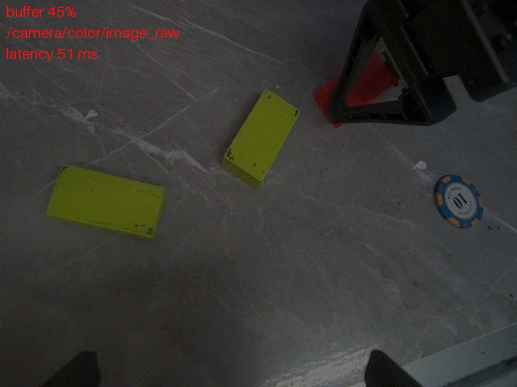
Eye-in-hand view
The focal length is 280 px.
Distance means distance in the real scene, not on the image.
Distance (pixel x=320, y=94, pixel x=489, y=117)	6.4 inches.
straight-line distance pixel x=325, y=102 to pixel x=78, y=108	6.9 inches.
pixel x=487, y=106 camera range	10.8 inches.
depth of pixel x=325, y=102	8.7 inches.
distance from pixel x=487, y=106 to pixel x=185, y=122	10.6 inches.
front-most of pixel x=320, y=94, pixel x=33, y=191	Pixel x=33, y=191.
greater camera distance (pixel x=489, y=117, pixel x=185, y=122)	Pixel x=489, y=117.
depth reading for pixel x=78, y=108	7.1 inches.
